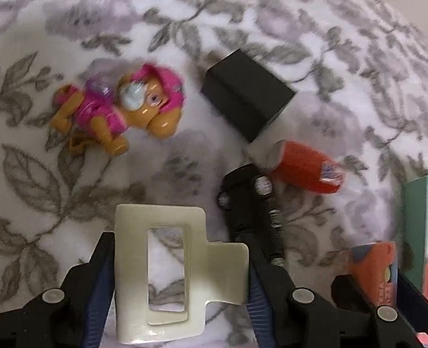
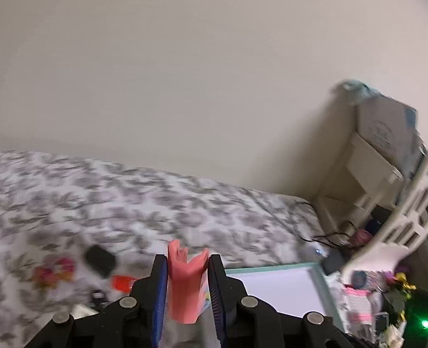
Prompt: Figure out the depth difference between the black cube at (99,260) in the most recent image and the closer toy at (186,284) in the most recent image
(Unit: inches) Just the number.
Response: 7.4

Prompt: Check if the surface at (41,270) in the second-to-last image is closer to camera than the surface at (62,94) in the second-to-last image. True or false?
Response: True

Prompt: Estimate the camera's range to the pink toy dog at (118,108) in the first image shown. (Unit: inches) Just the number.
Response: 6.2

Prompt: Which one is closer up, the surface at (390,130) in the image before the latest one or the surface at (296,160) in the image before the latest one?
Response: surface at (296,160) in the image before the latest one

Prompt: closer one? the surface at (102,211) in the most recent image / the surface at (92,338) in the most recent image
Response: surface at (92,338) in the most recent image

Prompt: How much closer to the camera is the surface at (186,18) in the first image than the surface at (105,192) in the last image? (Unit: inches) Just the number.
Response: 9.7

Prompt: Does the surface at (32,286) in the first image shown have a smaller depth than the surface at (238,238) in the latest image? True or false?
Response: True

